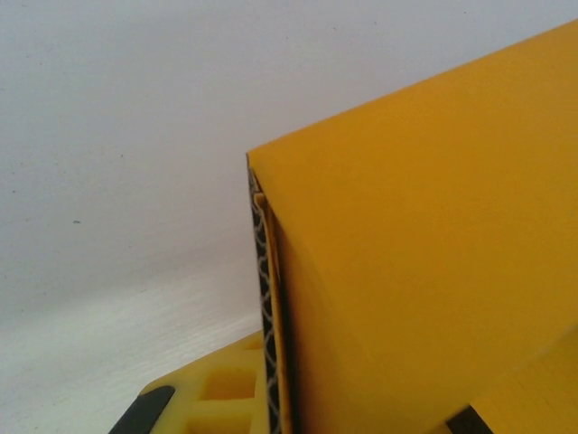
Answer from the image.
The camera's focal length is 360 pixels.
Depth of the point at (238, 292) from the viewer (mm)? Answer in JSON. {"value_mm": 173}
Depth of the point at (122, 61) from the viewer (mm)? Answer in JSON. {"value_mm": 175}
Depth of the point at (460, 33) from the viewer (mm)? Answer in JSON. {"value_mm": 249}
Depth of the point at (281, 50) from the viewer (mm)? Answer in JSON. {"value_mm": 203}
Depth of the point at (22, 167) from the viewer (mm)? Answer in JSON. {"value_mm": 154}
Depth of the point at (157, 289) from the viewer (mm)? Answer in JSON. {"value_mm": 162}
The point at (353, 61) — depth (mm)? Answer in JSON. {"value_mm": 217}
